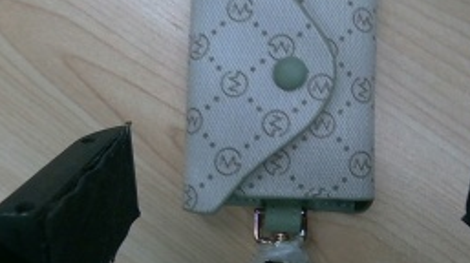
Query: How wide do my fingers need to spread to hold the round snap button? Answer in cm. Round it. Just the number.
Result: 1
